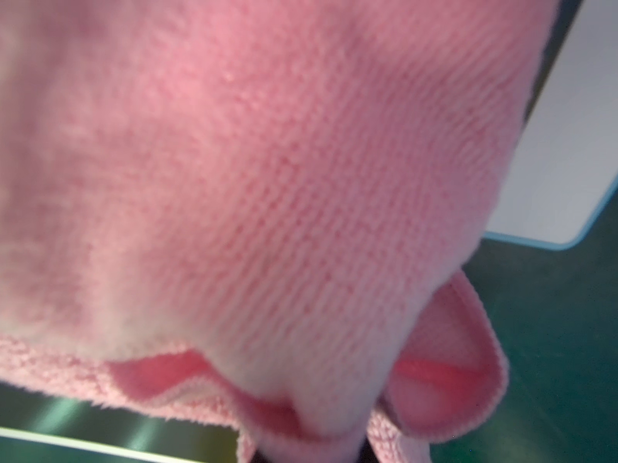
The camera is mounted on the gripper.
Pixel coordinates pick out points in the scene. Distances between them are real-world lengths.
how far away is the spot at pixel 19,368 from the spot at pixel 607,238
17.6cm
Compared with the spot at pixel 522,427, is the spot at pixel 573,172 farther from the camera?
no
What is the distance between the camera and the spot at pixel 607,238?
8.4cm
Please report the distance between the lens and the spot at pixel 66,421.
12.6cm
